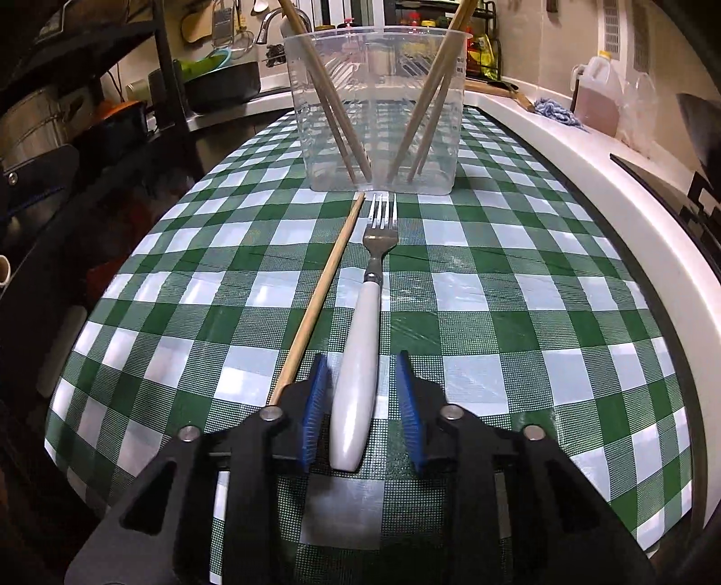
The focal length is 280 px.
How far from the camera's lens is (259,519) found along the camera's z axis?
0.040 metres

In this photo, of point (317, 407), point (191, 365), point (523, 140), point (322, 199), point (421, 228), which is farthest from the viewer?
point (523, 140)

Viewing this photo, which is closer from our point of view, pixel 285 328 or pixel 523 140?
pixel 285 328

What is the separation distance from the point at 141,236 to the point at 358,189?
0.679 m

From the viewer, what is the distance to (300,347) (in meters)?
0.133

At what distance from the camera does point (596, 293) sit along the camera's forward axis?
14.6 cm

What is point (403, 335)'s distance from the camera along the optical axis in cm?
14.1

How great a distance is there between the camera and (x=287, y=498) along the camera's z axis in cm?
8.8

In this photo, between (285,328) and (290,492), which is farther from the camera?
(285,328)

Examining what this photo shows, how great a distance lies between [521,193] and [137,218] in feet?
2.740

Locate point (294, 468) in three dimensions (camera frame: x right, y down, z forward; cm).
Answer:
(-1.7, 4.5, 6.1)

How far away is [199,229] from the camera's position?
22.4cm

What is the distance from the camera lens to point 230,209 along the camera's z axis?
0.242m

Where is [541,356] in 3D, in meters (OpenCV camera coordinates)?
(0.097, 0.033, 0.123)

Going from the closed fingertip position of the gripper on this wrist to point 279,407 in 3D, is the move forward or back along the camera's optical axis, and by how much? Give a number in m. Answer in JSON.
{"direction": "back", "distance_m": 0.047}

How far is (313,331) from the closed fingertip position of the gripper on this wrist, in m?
0.034

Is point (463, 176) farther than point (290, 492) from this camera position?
Yes

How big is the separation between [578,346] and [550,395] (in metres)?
0.041

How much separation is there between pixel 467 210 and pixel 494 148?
0.215 metres

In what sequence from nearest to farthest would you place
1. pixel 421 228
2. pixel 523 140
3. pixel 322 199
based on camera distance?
1. pixel 421 228
2. pixel 322 199
3. pixel 523 140

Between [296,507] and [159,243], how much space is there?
25.8cm

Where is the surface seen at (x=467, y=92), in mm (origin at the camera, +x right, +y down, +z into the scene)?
(261, -497, 506)

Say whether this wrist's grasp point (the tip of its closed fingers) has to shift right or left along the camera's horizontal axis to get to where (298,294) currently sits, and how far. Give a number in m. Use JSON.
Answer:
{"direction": "left", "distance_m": 0.038}

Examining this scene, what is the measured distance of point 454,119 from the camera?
186mm

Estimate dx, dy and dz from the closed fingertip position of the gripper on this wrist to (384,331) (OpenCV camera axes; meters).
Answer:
(0.011, -0.017, 0.013)

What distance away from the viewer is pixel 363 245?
0.188 meters

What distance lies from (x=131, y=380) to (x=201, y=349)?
59 millimetres
